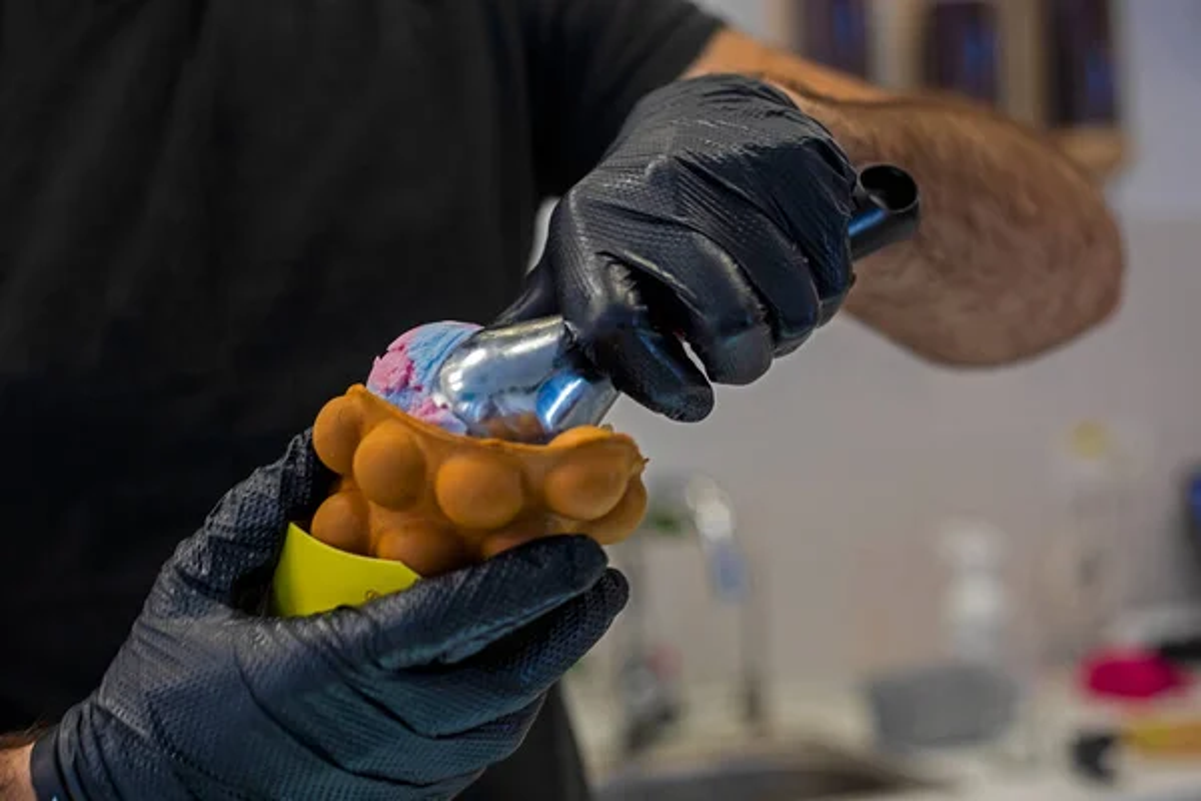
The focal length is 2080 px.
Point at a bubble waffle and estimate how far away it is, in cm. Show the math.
Location: (465, 487)
Edge pixels: (337, 483), (645, 495)
Apparent span = √((645 - 337)² + (495 - 483)²) = 308 px
Physical span ≈ 10.3 cm
Distance = focal length · physical span / apparent span = 2080 · 10.3 / 308 = 69.6 cm
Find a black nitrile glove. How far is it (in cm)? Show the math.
Location: (701, 241)
Edge pixels: (597, 365), (805, 117)
Apparent span = √((805 - 597)² + (365 - 117)²) = 324 px
Physical span ≈ 11.6 cm
Distance = focal length · physical span / apparent span = 2080 · 11.6 / 324 = 74.5 cm
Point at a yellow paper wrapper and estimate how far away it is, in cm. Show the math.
Location: (331, 577)
Edge pixels: (275, 575), (419, 577)
Apparent span = √((419 - 275)² + (577 - 575)²) = 144 px
Physical span ≈ 4.9 cm
Distance = focal length · physical span / apparent span = 2080 · 4.9 / 144 = 70.8 cm
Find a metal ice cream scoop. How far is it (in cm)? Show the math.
Location: (559, 369)
Edge pixels: (455, 413), (915, 197)
Apparent span = √((915 - 455)² + (413 - 197)²) = 508 px
Physical span ≈ 17.5 cm
Distance = focal length · physical span / apparent span = 2080 · 17.5 / 508 = 71.7 cm
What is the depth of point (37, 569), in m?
0.944
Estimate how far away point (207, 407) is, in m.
0.974
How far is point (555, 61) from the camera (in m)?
1.094
